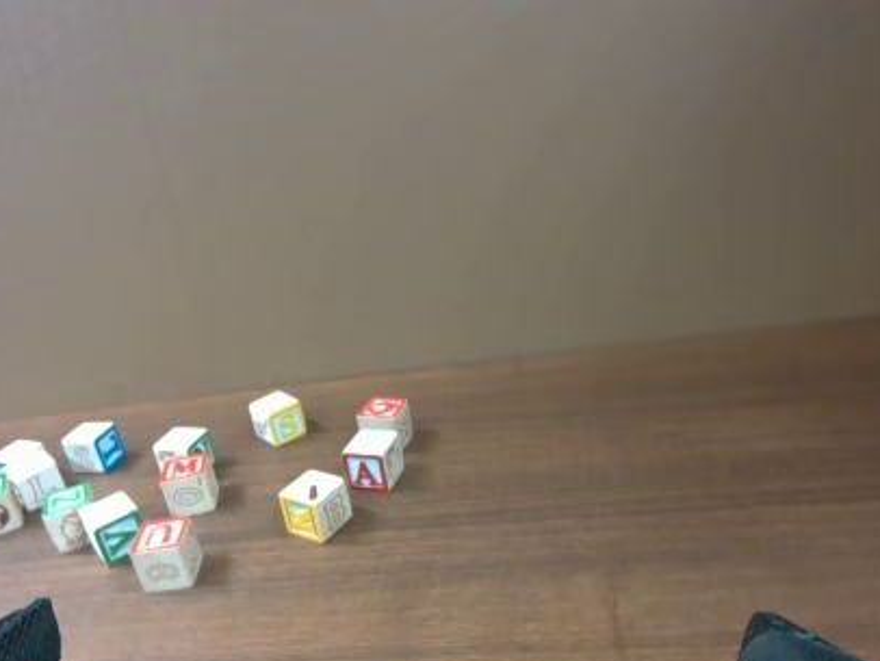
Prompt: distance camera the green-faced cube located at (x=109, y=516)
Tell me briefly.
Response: Approximately 431 millimetres.

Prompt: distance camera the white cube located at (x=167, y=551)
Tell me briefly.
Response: Approximately 396 millimetres.

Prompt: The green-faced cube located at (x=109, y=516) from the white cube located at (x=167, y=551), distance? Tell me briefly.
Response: roughly 61 millimetres

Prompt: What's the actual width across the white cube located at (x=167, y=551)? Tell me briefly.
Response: 39 millimetres

